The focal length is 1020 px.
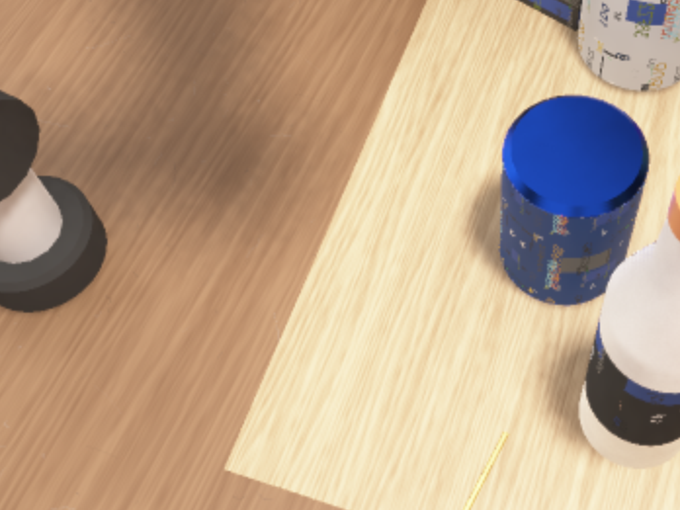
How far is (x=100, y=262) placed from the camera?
0.62 meters

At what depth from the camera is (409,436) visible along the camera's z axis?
0.56 m

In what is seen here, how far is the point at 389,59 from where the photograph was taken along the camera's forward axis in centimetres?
67.7

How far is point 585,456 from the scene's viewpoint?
21.19 inches

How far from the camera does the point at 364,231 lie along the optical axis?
2.027 ft

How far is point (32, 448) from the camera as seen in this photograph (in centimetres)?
58.1

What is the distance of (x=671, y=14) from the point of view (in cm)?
56.9

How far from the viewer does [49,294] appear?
23.70 inches

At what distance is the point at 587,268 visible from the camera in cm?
53.4
